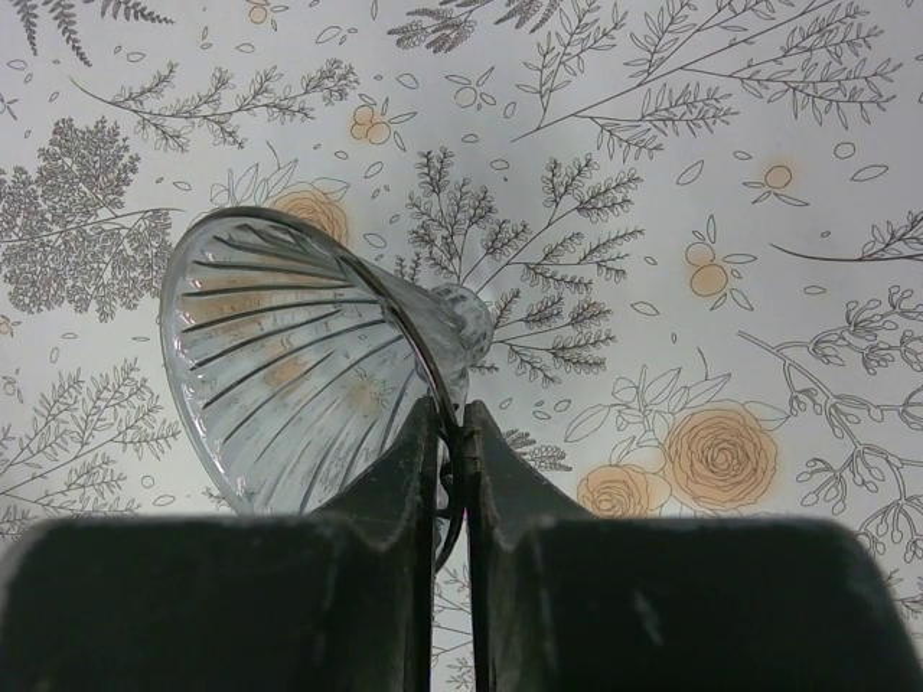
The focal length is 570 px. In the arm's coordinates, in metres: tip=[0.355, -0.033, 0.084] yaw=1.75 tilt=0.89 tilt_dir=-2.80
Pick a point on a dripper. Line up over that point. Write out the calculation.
Dripper: at (310, 368)
Where the gripper would land: (451, 414)
Offset right in the image ~ -0.062 m
Offset up in the image ~ 0.009 m
Image right, in the arm's axes = (cos(yaw), sin(yaw)) = (cos(1.75), sin(1.75)) = (-0.178, 0.984)
Image up, in the arm's axes = (-sin(yaw), cos(yaw)) = (-0.984, -0.178)
Move = offset right * image right + offset up * image up = -0.062 * (-0.178, 0.984) + 0.009 * (-0.984, -0.178) = (0.002, -0.063) m
New position = tip + move = (0.355, -0.033) + (0.002, -0.063) = (0.357, -0.096) m
Distance to move = sqrt(0.002**2 + (-0.063)**2) = 0.063 m
Lined up already (within 0.02 m)? 0.063 >= 0.02, so no
